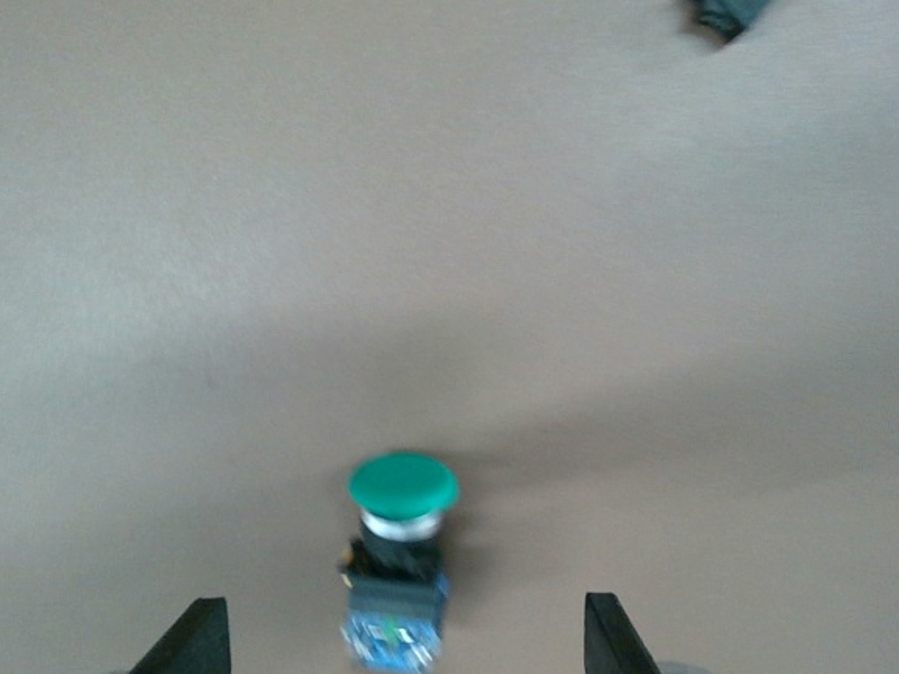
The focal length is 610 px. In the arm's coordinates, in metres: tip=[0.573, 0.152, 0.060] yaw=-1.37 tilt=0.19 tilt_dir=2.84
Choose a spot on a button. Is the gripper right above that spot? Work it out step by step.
Button: at (401, 562)
Going straight down, the gripper lands at: (430, 525)
Gap right in the picture ≈ -0.010 m
Gap up in the picture ≈ -0.014 m
Picture right, in the arm's axes = (cos(yaw), sin(yaw)) = (cos(-1.37), sin(-1.37)) = (0.199, -0.980)
Picture up, in the arm's axes = (-sin(yaw), cos(yaw)) = (0.980, 0.199)
Move = gap right * picture right + gap up * picture up = -0.010 * (0.199, -0.980) + (-0.014) * (0.980, 0.199) = (-0.016, 0.007) m
Target = tip + move = (0.573, 0.152) + (-0.016, 0.007) = (0.557, 0.159) m
Length of the move = sqrt((-0.016)^2 + 0.007^2) = 0.017 m
Lined up (within 0.02 m)? 0.017 < 0.02, so yes
